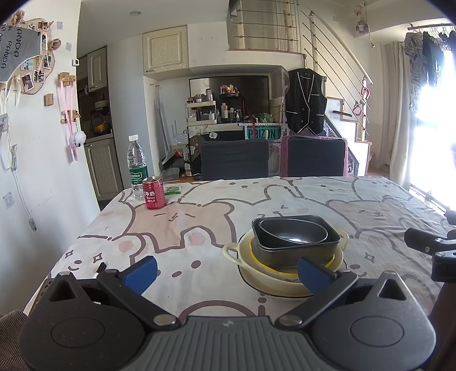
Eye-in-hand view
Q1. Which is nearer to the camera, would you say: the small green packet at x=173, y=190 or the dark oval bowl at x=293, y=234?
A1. The dark oval bowl, I think.

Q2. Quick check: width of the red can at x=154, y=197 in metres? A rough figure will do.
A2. It measures about 0.07 m.

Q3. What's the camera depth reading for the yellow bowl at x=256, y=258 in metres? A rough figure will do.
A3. 0.32 m from the camera.

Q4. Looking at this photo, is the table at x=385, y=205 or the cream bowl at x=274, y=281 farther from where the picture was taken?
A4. The table is farther.

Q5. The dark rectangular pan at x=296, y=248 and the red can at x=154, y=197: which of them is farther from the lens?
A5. I think the red can.

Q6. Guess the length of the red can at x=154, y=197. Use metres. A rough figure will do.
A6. I'd guess 0.10 m.

